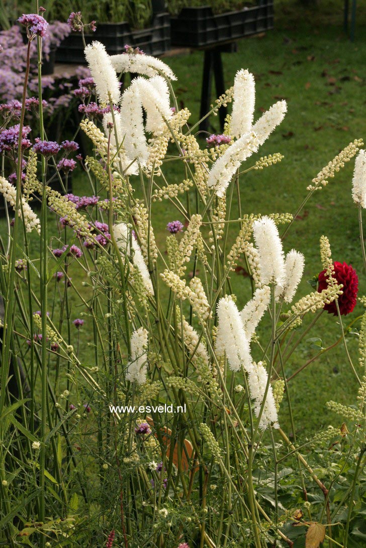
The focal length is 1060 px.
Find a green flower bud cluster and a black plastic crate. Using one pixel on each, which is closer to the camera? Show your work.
Green flower bud cluster: pixel (210, 442), depth ≈ 149.3 cm
Black plastic crate: pixel (118, 39), depth ≈ 477.6 cm
Compare the depths: 149.3 < 477.6
Answer: green flower bud cluster
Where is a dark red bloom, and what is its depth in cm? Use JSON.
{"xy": [347, 289], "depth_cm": 189.7}
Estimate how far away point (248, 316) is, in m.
1.526
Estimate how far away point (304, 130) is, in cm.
596.6
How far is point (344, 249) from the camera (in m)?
4.241
